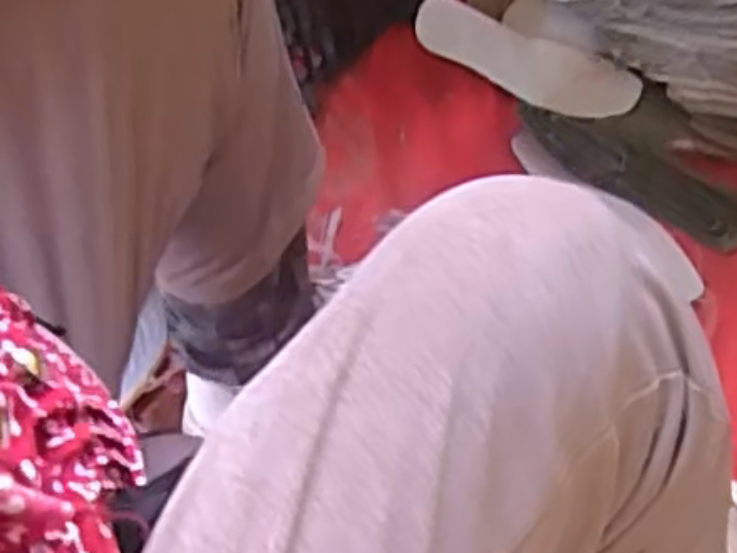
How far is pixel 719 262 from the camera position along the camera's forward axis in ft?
2.754

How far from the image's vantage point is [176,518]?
1.094 feet

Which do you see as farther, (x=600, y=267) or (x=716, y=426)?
(x=716, y=426)

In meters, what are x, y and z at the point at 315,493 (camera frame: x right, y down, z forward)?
(-0.016, 0.066, 0.312)

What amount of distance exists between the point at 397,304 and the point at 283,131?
29.2 centimetres

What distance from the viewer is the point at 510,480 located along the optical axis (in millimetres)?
314

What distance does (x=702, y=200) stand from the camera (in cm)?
85.1

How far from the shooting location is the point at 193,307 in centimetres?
69.7

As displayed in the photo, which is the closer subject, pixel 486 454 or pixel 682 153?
pixel 486 454

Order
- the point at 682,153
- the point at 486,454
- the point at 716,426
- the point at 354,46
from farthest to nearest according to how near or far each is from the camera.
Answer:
1. the point at 354,46
2. the point at 682,153
3. the point at 716,426
4. the point at 486,454

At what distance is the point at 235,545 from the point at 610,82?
71.4 centimetres

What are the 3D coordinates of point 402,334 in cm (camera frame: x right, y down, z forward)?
(1.1, 1.8, 32.6)

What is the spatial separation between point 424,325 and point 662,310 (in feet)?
0.284

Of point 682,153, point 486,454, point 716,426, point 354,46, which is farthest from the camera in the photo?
point 354,46

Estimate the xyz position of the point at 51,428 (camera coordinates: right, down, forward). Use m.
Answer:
(-0.082, 0.040, 0.274)

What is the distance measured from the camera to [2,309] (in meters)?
0.296

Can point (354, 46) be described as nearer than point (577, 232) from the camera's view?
No

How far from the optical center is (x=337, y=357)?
333 millimetres

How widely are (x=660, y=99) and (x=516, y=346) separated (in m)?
0.646

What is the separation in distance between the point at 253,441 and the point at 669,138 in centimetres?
66.2

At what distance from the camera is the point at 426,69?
3.059 feet

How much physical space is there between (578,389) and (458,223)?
7.0cm

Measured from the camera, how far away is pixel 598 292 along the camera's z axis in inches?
12.85
